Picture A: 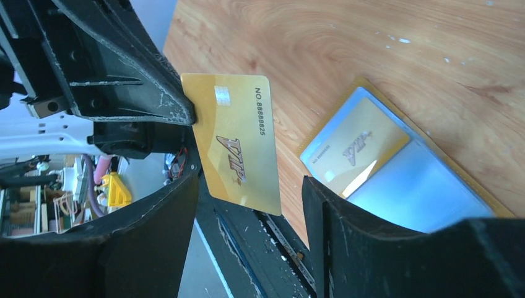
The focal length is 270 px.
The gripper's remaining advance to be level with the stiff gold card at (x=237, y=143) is 14 millimeters.
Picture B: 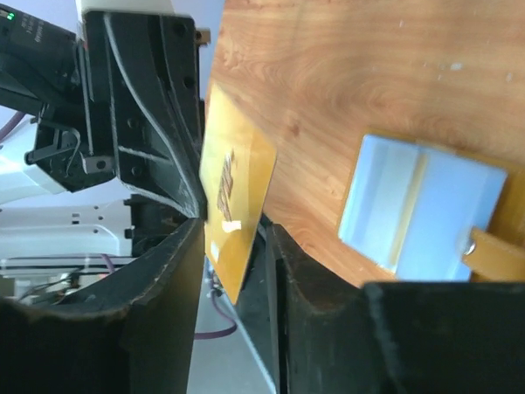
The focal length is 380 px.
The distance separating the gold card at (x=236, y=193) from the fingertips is 14 millimeters.
